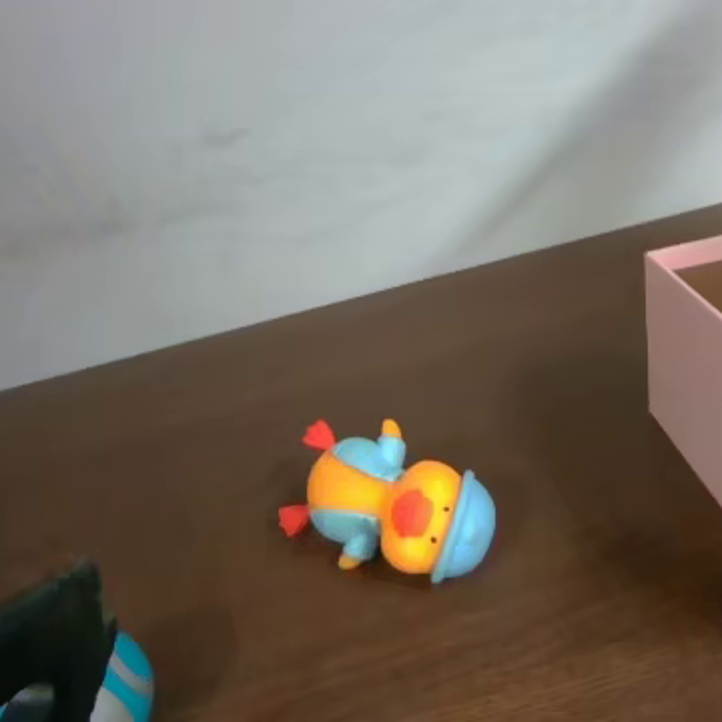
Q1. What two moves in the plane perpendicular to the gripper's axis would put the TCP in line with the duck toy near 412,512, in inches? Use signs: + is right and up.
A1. [-0.2, -4.6]

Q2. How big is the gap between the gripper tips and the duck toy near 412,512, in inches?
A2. 7.8

